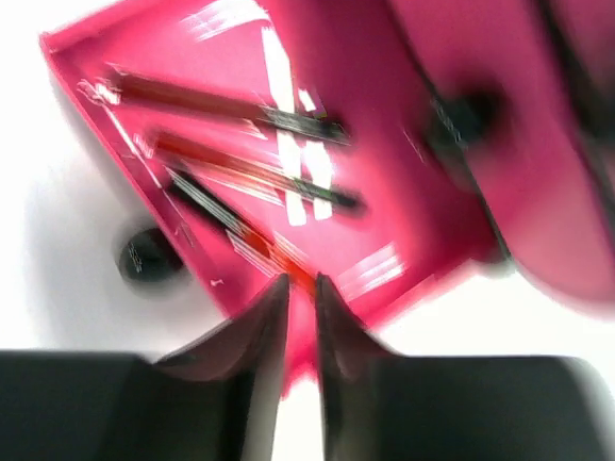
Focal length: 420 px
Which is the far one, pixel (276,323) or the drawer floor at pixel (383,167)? the drawer floor at pixel (383,167)
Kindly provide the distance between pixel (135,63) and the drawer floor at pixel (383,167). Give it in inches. 4.8 inches
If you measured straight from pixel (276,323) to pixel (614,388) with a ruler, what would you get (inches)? 13.4 inches
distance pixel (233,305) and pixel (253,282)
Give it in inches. 0.6 inches
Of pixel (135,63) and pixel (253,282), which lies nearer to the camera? pixel (135,63)
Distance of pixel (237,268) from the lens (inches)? 8.1 inches
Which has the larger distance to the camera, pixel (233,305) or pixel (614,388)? pixel (614,388)
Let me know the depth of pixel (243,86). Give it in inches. 7.6 inches
